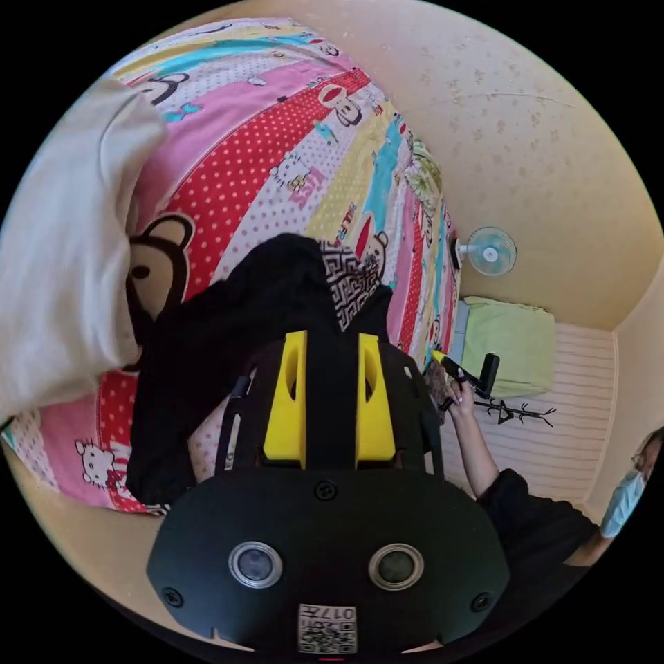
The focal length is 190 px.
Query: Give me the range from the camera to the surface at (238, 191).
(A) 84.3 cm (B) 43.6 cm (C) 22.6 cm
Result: C
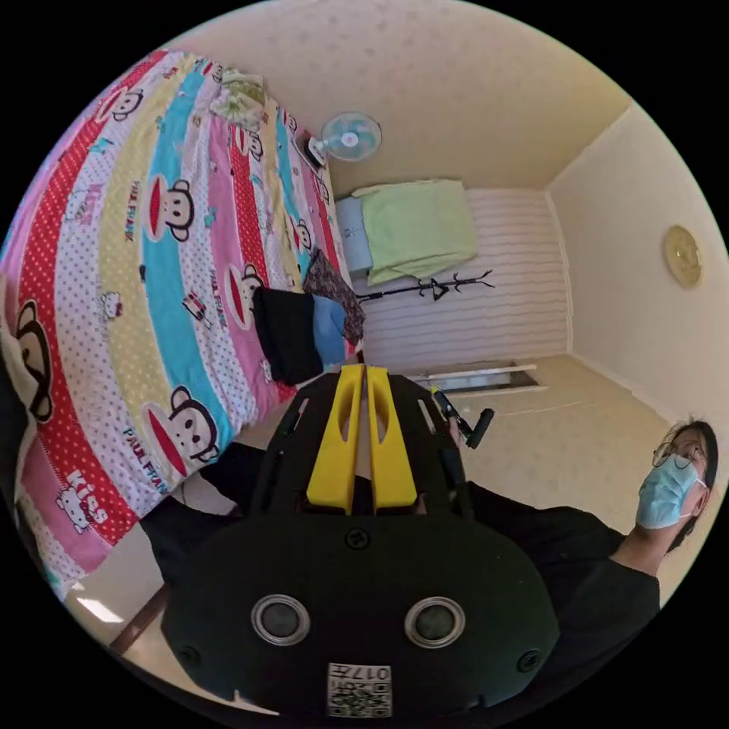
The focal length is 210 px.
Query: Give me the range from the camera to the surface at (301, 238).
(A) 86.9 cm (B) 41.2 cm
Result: A
